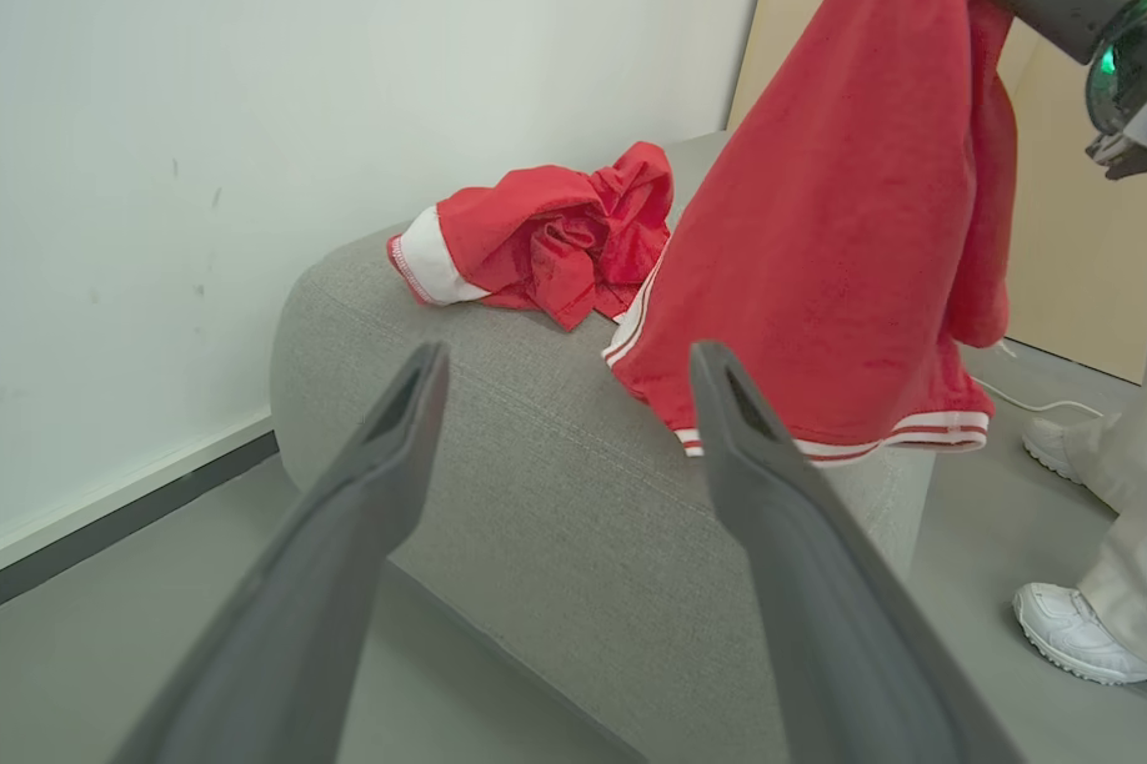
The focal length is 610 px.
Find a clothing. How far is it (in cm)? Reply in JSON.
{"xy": [544, 241], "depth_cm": 46.9}
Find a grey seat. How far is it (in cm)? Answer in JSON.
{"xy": [571, 549], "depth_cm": 41.5}
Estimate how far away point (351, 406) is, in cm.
50.1
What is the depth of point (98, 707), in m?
0.49
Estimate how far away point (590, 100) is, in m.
1.06
